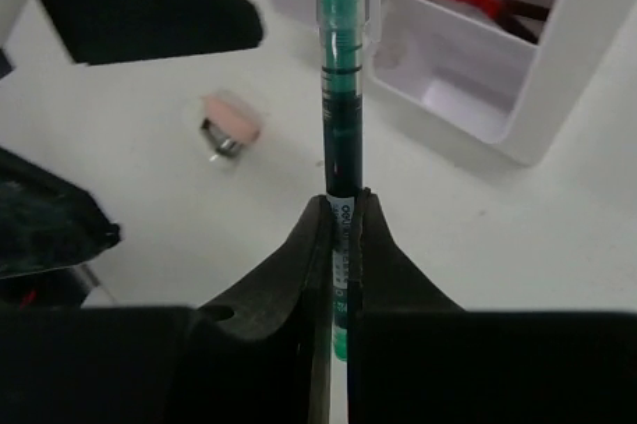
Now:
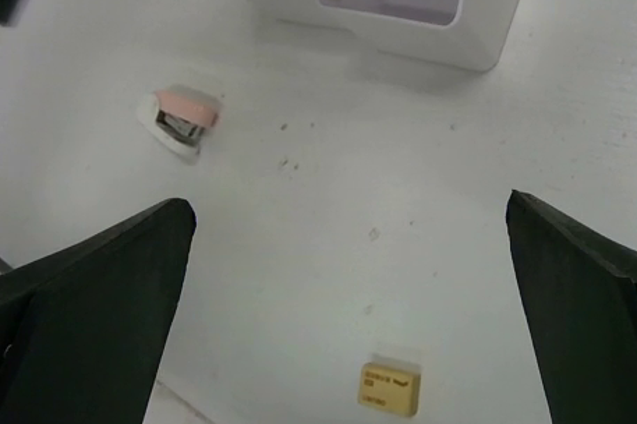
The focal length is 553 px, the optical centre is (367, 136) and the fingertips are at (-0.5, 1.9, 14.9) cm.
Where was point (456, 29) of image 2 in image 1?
[501, 144]
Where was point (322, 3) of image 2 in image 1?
[376, 74]
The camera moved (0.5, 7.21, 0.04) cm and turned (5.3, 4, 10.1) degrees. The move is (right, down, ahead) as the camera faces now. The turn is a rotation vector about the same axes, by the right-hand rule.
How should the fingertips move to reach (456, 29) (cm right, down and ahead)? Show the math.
Same point in image 1: (501, 144)
Lens distortion: small
With the camera's turn undone = (501, 144) rotated by (-5.3, -4, -10.1) degrees = (465, 175)
Disparity in y = 175 - 29 = 146 px
Pixels from centre = 175 - 136 = 39 px
Depth = (focal length · move down - pixels from centre · move ahead) / disparity = (553 · 7.21 - 39 · 0.04) / 146 = (3987.13 - 1.56) / 146 = 3985.57 / 146 = 27.3 cm
Right of the camera = (x - centre x) · depth / focal length = (456 - 367) · 27.3 / 553 = 4.4 cm
Down from the camera = (y - centre y) · depth / focal length = (29 - 136) · 27.3 / 553 = -5.3 cm
From the fingertips = (right, down, depth) - fingertips = (4.4, -5.3, 27.3) - (-0.5, 1.9, 14.9) = (4.9, -7.2, 12.4) cm
Between the fingers? no
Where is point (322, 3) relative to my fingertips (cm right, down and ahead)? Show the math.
Same point in image 1: (376, 74)
Lens distortion: small
With the camera's turn undone = (376, 74) rotated by (-5.3, -4, -10.1) degrees = (331, 128)
Disparity in y = 128 - 3 = 125 px
Pixels from centre = 128 - 136 = -8 px
Depth = (focal length · move down - pixels from centre · move ahead) / disparity = (553 · 7.21 - (-8) · 0.04) / 125 = (3987.13 - (-0.32)) / 125 = 3987.45 / 125 = 31.9 cm
Right of the camera = (x - centre x) · depth / focal length = (322 - 367) · 31.9 / 553 = -2.6 cm
Down from the camera = (y - centre y) · depth / focal length = (3 - 136) · 31.9 / 553 = -7.7 cm
From the fingertips = (right, down, depth) - fingertips = (-2.6, -7.7, 31.9) - (-0.5, 1.9, 14.9) = (-2.1, -9.6, 17.0) cm
Between the fingers? no
